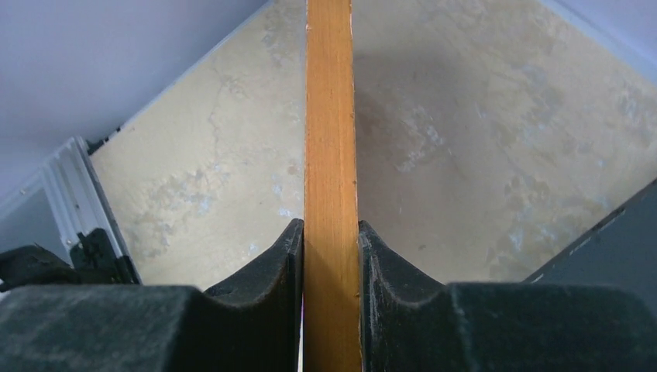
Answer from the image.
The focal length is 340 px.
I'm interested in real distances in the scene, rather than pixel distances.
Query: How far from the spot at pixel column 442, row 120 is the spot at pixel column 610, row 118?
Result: About 19.1 cm apart.
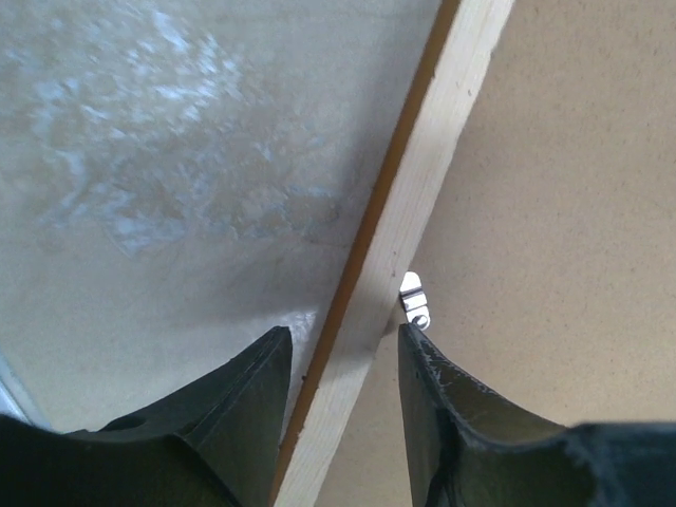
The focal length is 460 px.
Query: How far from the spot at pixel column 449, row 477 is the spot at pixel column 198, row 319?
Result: About 12.0 cm apart.
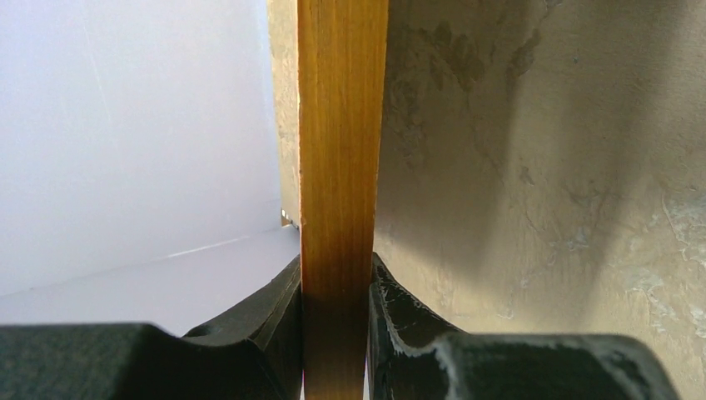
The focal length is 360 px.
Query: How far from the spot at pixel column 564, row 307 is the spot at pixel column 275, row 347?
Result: About 21.9 cm apart.
